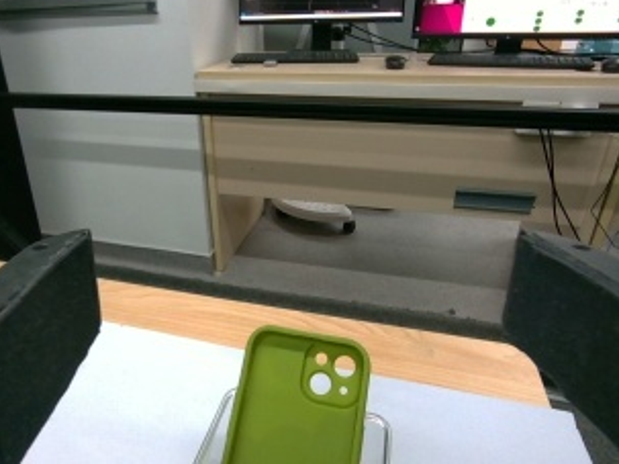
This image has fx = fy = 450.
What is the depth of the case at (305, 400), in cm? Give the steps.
Real size ≈ 7.5 cm
Edge pixels: (236, 392), (363, 408)
Apparent size = √((363 − 236)² + (408 − 392)²) = 128 px
Depth = focal length × real size ÷ apparent size = 450 × 7.5 ÷ 128 = 26.4 cm
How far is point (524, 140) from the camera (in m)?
1.209
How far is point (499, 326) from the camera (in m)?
1.380
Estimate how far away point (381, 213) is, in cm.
215.4
